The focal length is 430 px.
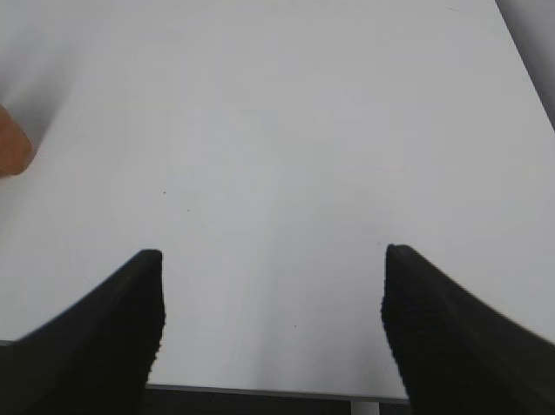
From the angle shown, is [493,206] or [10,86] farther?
[10,86]

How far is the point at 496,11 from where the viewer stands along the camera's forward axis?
1.905 ft

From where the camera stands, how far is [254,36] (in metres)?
0.552

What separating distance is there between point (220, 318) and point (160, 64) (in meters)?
0.332

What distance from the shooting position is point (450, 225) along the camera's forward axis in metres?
0.388

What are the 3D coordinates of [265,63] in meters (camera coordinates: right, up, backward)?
(-0.015, 0.178, -0.521)

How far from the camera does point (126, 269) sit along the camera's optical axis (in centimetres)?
10.4

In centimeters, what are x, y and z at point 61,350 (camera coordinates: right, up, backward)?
(-3.6, -2.4, -7.4)

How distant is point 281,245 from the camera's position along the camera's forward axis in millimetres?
377

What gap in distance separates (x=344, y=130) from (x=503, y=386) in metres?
0.409

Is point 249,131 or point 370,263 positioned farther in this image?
point 249,131

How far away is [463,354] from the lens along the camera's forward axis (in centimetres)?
7.6

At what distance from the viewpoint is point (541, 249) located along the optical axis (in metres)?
0.375

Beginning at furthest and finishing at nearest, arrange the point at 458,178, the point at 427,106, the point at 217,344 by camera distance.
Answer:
1. the point at 427,106
2. the point at 458,178
3. the point at 217,344

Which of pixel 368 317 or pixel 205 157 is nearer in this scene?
pixel 368 317

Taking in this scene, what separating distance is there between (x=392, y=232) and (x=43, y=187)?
1.085 ft

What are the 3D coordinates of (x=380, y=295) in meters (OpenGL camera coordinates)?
(0.084, -0.071, -0.351)

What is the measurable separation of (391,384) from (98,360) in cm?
27.9

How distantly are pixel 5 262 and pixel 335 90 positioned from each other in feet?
1.215

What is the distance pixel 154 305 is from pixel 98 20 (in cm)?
57.5

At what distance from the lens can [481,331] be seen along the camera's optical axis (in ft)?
0.256

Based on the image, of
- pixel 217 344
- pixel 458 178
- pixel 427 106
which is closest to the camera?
pixel 217 344

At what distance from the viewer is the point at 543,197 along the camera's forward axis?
0.405 metres
